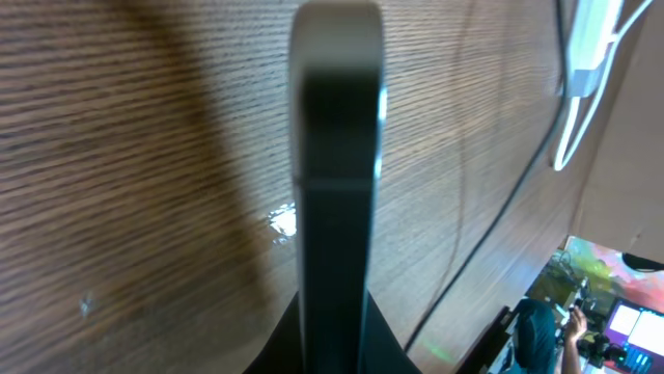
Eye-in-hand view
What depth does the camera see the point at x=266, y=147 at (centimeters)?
12.3 cm
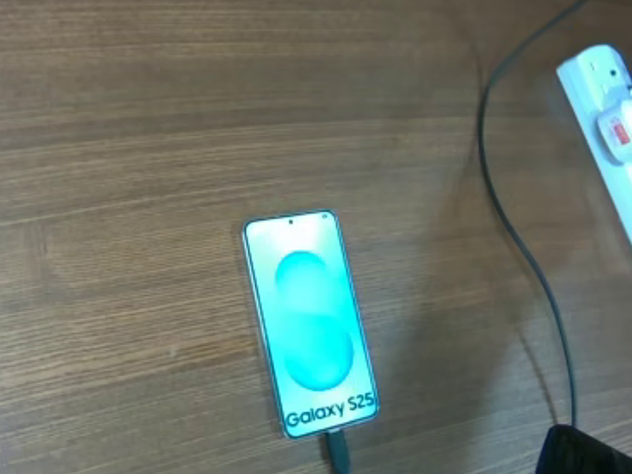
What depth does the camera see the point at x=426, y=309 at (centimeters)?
42.3 cm
